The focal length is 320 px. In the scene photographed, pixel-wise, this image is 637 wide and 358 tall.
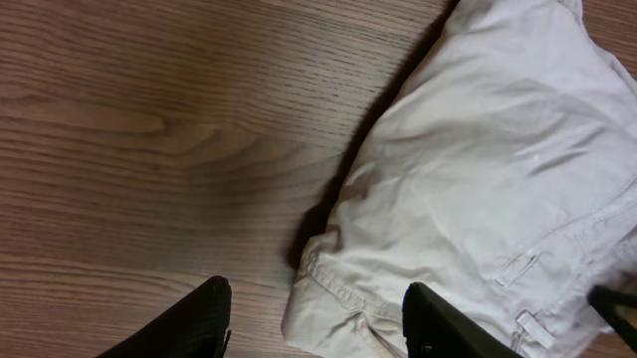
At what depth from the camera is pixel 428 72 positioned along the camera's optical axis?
0.212 meters

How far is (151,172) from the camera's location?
240 millimetres

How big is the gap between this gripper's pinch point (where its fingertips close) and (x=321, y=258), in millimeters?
117

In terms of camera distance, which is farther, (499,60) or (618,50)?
(618,50)

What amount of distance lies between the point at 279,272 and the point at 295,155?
0.102 metres

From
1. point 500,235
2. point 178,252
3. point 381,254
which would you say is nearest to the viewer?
point 381,254

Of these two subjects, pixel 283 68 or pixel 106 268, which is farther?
pixel 106 268

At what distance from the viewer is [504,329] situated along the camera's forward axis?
26.5 centimetres

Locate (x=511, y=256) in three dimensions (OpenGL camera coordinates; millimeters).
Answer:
(146, -58, -245)

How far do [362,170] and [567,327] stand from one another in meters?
0.237

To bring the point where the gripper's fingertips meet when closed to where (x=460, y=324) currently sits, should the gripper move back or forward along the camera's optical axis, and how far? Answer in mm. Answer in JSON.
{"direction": "back", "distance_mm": 29}

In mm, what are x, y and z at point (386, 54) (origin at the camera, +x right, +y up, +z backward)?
(49, 92, -236)

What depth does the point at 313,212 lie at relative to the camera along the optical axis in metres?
0.263

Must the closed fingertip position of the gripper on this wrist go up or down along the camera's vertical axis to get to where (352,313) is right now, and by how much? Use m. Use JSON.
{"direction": "down", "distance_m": 0.059}

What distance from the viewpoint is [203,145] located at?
0.784ft

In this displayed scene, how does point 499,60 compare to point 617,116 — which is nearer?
point 499,60

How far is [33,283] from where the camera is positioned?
0.253m

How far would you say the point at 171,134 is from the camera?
0.234 meters

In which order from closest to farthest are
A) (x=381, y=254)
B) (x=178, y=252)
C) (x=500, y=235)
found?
(x=381, y=254) < (x=500, y=235) < (x=178, y=252)

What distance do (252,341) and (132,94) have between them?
0.743 feet

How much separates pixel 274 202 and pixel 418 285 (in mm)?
181

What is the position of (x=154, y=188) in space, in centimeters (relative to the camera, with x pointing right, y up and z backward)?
(-12.5, -0.6, -24.3)

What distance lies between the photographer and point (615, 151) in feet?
0.794

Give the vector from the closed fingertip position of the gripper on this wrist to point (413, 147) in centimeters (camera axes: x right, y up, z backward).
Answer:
(6.3, 5.5, -12.0)

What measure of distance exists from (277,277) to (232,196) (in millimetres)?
81

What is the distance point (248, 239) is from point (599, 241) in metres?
0.287

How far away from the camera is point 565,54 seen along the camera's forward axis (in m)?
0.222
